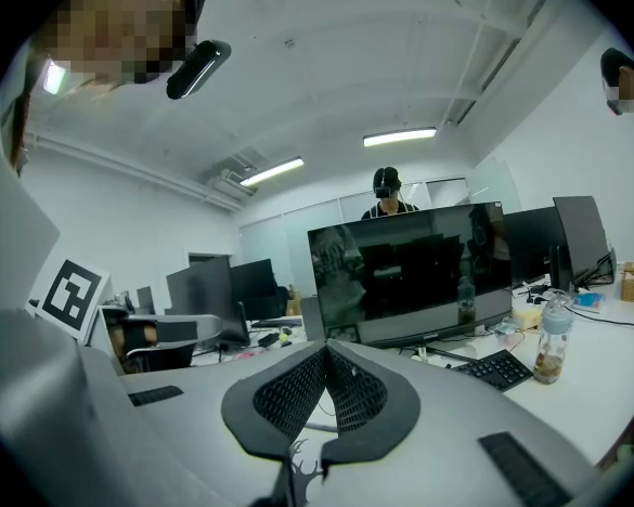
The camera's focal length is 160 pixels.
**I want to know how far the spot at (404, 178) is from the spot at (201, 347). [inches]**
144.0 inches

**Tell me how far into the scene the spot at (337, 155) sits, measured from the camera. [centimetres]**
310.9 centimetres

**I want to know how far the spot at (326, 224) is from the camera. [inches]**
124.4 inches

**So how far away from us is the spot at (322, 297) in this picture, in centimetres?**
44.9 centimetres

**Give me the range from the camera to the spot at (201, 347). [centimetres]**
73.2 centimetres

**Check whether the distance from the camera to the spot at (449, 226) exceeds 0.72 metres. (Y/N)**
N

